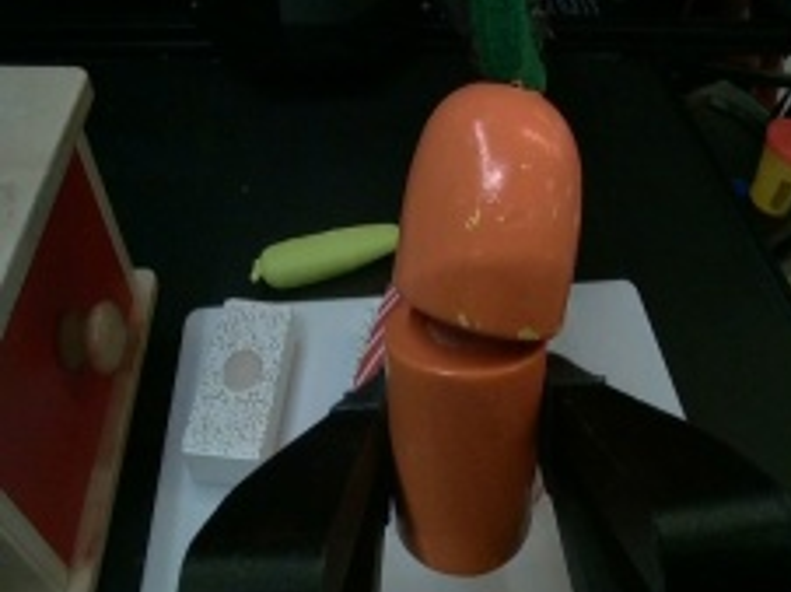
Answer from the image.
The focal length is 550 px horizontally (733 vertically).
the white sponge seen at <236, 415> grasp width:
4 cm.
